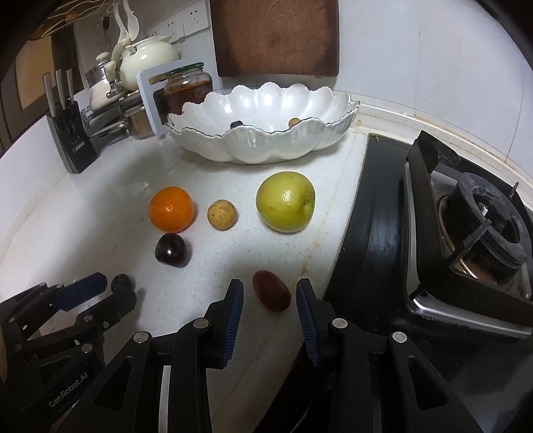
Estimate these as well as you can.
(1) Between the small yellow fruit at pixel (221, 212) and the green fruit at pixel (285, 197), which is tinier in actual size?
a: the green fruit
b: the small yellow fruit
Solution: b
(2) For moving the small yellow fruit at pixel (221, 212) to the white scalloped bowl at pixel (265, 139), state the direction in the image: up or down.
a: down
b: up
Solution: b
